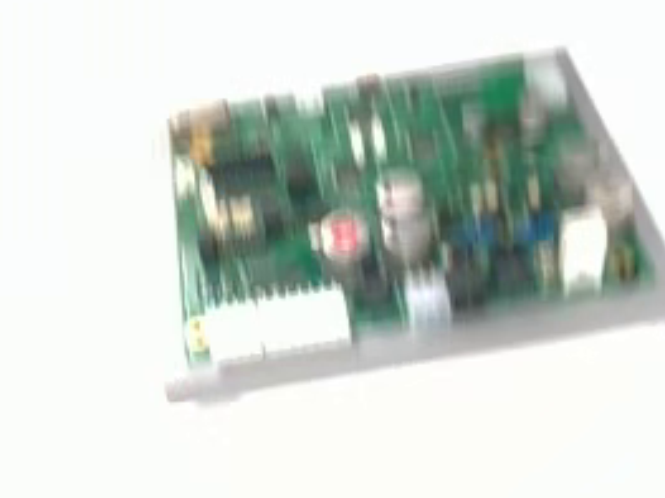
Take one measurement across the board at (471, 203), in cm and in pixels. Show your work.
True size ≈ 18.5 cm
Edges: (178, 253), (632, 177)
Size in the image = √((632 − 178)² + (253 − 177)²) = 460 px
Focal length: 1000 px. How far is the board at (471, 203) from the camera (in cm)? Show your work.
Distance from the camera = focal length × true size ÷ size in the image = 1000 × 18.5 ÷ 460 = 40.2 cm
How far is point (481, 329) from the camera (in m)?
0.359
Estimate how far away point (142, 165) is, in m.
0.651
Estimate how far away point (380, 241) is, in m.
0.385
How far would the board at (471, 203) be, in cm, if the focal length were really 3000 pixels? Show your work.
Distance from the camera = focal length × true size ÷ size in the image = 3000 × 18.5 ÷ 460 = 120.7 cm
